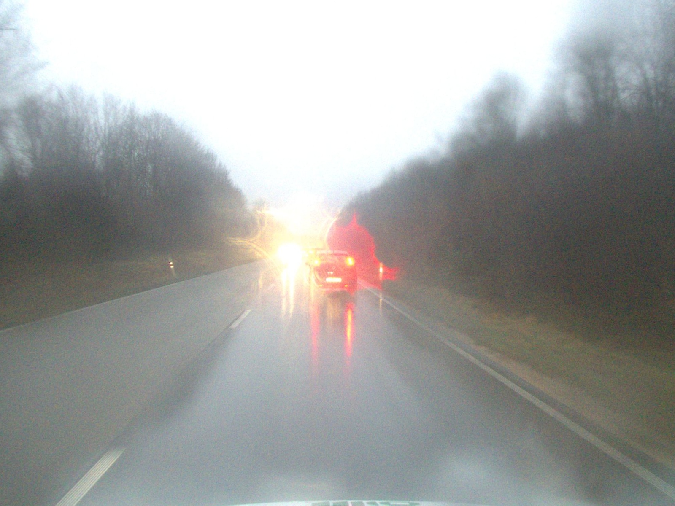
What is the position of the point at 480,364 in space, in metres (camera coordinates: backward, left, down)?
(-9.42, -1.97, 1.47)

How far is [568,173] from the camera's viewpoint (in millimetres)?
20496

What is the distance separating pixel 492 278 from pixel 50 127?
23.9 meters

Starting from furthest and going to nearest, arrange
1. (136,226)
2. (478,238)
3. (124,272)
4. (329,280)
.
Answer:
(136,226), (124,272), (478,238), (329,280)

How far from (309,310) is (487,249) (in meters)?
10.5

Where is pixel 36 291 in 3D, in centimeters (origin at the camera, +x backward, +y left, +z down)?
(-2170, 964, 116)

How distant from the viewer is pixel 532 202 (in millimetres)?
22514

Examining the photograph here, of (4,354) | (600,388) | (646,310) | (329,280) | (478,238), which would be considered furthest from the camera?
(478,238)

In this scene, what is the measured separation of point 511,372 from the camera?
28.8 feet

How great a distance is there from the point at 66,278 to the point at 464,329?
1737 centimetres

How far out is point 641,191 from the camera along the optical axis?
52.9 ft

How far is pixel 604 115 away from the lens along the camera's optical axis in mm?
21194

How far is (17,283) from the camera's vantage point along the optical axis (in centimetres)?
2136

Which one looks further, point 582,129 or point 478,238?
point 478,238

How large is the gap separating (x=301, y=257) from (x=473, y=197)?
29979 mm

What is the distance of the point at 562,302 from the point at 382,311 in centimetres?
1142

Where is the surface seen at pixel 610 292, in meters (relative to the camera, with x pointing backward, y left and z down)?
(-17.07, -6.81, 0.94)

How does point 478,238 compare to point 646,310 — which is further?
point 478,238

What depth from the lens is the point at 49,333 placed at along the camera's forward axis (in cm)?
1170

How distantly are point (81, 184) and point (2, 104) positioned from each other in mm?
7561

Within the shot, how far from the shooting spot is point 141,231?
3989 cm

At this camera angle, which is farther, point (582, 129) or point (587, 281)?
point (582, 129)

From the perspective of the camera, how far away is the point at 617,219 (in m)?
19.3
